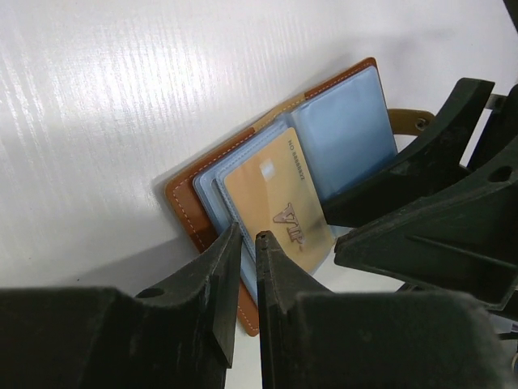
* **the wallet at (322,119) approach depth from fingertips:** 70 millimeters
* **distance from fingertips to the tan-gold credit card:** 30 millimeters
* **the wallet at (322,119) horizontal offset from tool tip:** Right by 42 millimeters
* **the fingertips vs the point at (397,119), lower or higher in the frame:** Lower
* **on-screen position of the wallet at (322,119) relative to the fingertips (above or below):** Above
